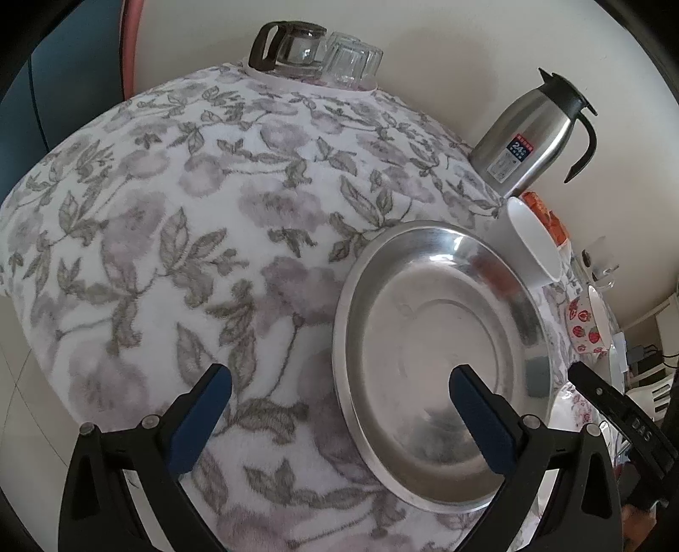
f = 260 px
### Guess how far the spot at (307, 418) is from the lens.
Close to 14.3 cm.

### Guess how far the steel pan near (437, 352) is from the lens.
Close to 19.3 cm.

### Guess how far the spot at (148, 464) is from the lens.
Close to 4.4 cm.

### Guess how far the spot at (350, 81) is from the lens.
Close to 35.7 cm.

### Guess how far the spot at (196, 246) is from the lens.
Close to 16.6 cm.

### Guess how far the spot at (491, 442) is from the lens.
Close to 6.6 cm.

